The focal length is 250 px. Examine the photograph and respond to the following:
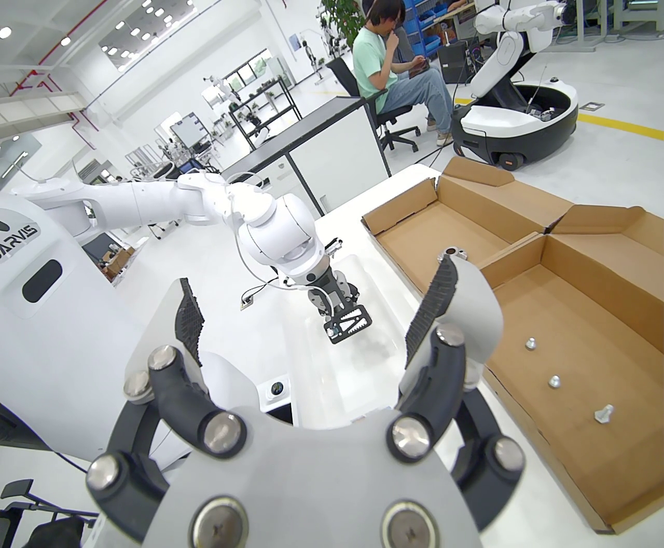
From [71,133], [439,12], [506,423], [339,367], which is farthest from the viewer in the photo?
[71,133]

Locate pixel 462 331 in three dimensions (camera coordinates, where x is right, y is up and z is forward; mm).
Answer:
(49, -23, 82)

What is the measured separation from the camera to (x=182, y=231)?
4.249m

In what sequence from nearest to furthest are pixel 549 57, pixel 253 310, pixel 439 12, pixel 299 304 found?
1. pixel 299 304
2. pixel 253 310
3. pixel 549 57
4. pixel 439 12

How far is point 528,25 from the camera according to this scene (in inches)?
36.60

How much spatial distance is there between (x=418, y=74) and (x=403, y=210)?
2.069 meters

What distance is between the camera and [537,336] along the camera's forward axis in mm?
353

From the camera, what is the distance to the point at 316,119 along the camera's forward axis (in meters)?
1.040

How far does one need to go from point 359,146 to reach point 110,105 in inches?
248.10

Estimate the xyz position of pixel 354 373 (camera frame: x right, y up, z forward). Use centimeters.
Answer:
(6.5, -20.0, 45.5)

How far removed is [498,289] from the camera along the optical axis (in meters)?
0.431

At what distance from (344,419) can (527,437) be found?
0.834 feet

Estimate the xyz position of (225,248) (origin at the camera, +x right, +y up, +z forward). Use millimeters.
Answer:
(-1092, 188, 2921)

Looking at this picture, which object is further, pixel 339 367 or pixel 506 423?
pixel 339 367

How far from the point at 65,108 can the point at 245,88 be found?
3.452 metres

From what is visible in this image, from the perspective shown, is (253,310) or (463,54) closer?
(253,310)

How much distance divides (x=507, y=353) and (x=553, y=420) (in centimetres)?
9.8

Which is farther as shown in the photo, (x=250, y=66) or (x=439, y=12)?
(x=250, y=66)

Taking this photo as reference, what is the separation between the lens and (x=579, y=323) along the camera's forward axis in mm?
334

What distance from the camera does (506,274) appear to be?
0.425 meters

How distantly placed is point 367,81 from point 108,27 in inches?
216.59

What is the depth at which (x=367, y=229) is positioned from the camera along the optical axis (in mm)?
659

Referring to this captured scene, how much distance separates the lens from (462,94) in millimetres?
2675
